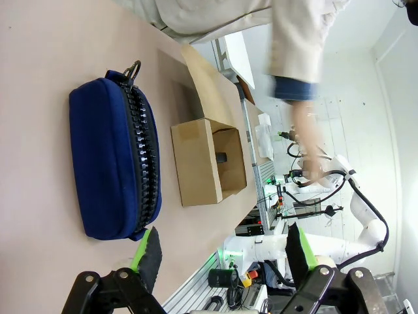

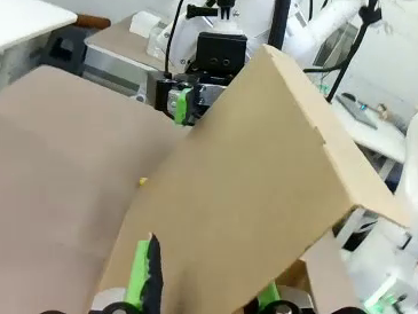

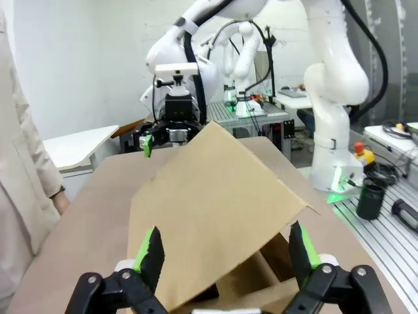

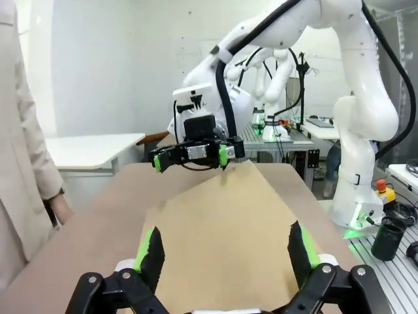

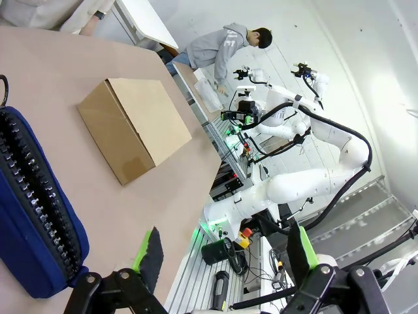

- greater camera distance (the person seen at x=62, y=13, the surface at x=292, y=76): surface at x=292, y=76
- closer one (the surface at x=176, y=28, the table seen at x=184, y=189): table seen at x=184, y=189
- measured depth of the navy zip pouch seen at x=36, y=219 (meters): 0.156
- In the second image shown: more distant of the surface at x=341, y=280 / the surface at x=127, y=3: surface at x=127, y=3
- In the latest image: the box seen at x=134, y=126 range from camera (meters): 0.387
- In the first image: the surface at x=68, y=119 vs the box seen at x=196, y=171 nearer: surface at x=68, y=119
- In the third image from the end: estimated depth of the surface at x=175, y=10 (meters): 2.651
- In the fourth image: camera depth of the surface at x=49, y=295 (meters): 0.259
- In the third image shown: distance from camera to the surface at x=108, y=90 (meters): 2.931
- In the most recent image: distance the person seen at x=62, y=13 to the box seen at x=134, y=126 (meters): 0.397
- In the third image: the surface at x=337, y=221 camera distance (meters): 0.380
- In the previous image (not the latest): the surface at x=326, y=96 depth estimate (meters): 3.075
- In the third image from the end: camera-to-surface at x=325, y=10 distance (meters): 0.471
